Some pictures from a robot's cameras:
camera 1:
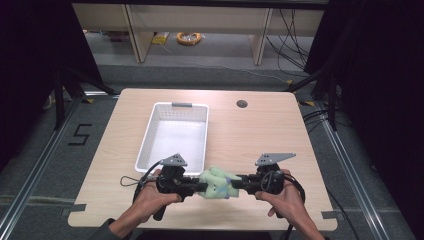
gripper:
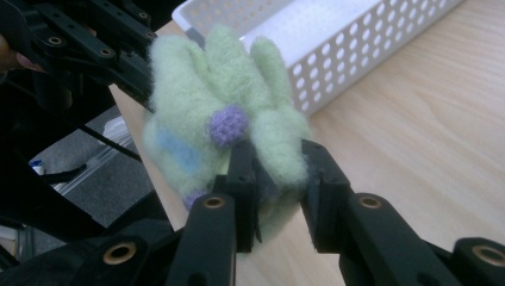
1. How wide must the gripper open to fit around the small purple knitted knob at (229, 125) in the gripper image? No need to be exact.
14 millimeters.
